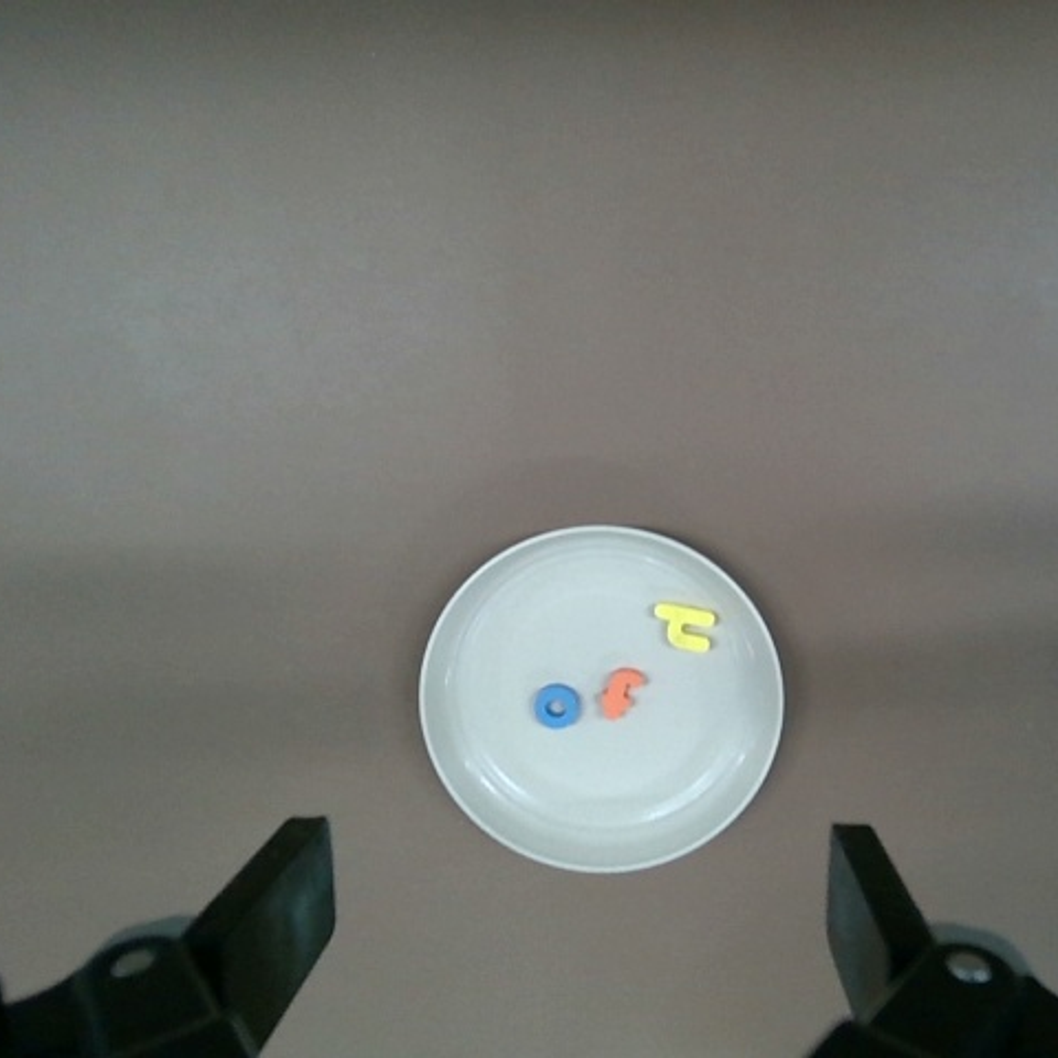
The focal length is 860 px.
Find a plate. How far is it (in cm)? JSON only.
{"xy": [602, 677], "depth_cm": 48.1}
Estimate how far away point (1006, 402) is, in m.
0.454
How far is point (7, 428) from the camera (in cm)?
47.1
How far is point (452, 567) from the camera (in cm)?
47.7
